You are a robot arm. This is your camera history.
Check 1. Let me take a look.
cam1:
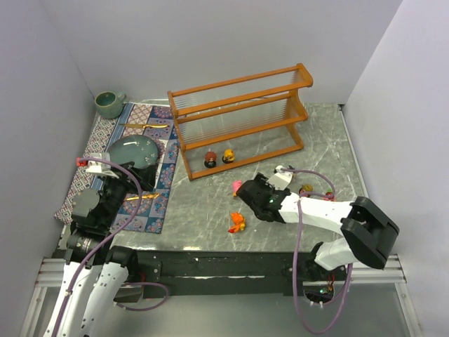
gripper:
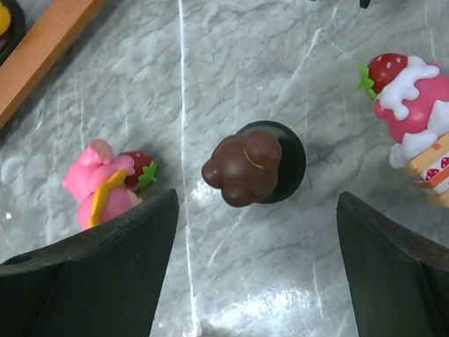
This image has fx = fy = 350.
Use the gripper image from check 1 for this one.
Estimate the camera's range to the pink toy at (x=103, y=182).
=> 18.0 cm
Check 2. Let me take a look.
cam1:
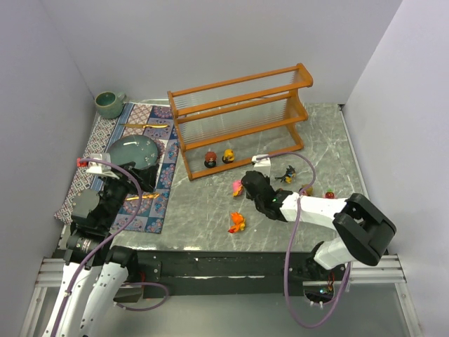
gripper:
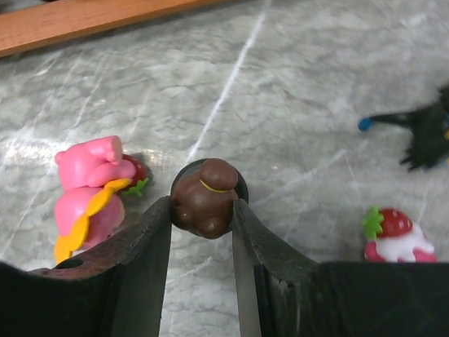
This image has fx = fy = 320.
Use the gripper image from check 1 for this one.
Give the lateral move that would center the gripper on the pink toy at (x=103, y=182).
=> left by 8.1 cm
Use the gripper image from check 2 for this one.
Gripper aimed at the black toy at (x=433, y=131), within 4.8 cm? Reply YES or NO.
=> NO
